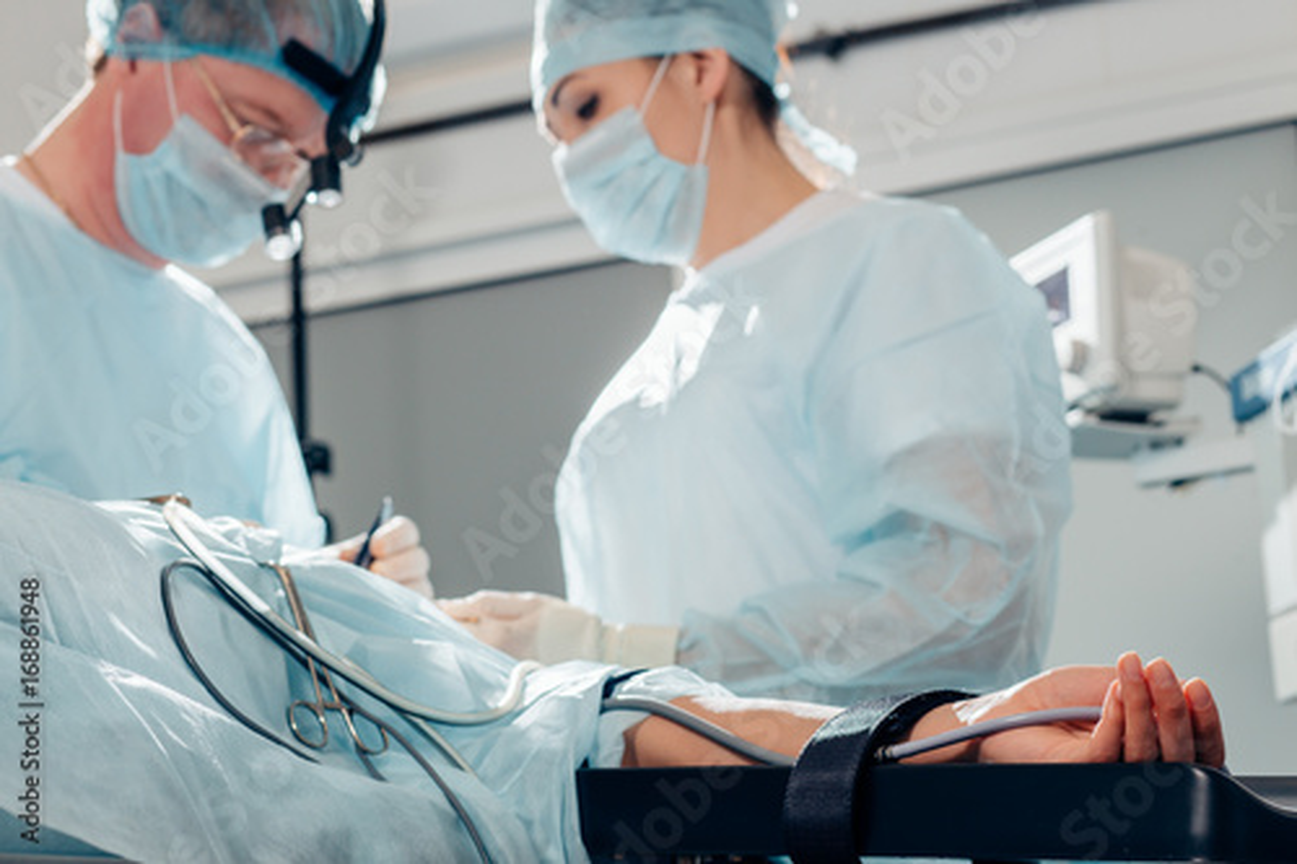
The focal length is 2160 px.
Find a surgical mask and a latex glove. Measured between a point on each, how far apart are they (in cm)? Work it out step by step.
Surgical mask: pixel (636, 188), depth ~ 230.7 cm
Latex glove: pixel (559, 631), depth ~ 191.8 cm
Gap across the image ~ 44.2 cm
Depth gap = 230.7 - 191.8 = 38.9 cm
Straight-line distance = sqrt(gap across the image**2 + depth gap**2) = sqrt(44.2**2 + 38.9**2) = 58.9 cm
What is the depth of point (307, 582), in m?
1.580
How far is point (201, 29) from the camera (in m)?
2.278
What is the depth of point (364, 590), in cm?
159.8
